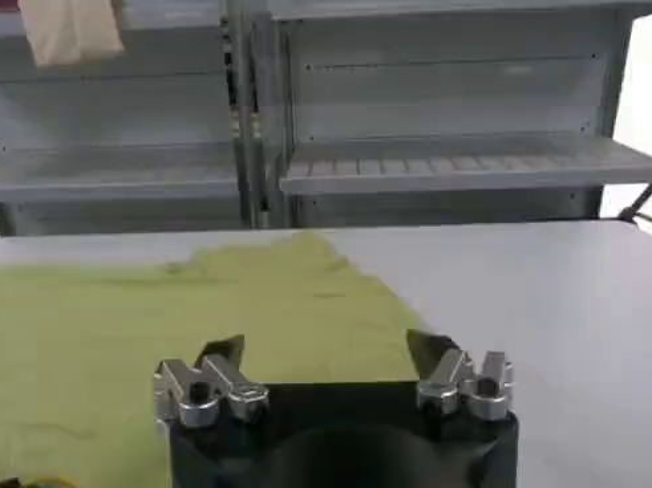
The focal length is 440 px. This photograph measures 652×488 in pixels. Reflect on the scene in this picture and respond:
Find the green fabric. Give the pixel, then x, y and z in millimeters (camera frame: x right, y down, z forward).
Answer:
(88, 345), at (-195, 83, 354)

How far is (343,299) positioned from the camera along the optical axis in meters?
0.411

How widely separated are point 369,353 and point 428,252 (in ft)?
0.648

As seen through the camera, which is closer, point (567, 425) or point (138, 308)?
point (567, 425)

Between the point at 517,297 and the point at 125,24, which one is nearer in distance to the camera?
the point at 517,297

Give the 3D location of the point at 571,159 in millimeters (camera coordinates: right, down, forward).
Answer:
(585, -200, 1054)

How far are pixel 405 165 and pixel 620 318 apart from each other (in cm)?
74.1

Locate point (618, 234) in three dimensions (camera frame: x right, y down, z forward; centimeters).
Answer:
(35.4, -1.2, 53.5)

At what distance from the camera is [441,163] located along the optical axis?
106.9cm

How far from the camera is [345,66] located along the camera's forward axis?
4.102ft

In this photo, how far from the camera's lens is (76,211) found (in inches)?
55.26

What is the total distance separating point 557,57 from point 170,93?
1101mm

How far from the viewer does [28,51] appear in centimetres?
126.3

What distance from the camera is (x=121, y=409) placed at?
29.1 centimetres

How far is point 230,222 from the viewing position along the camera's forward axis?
54.47 inches

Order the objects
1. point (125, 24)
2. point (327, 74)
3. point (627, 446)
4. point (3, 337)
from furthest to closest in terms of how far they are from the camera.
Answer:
point (327, 74), point (125, 24), point (3, 337), point (627, 446)

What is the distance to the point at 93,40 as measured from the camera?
0.895 metres

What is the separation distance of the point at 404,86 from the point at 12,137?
1217mm
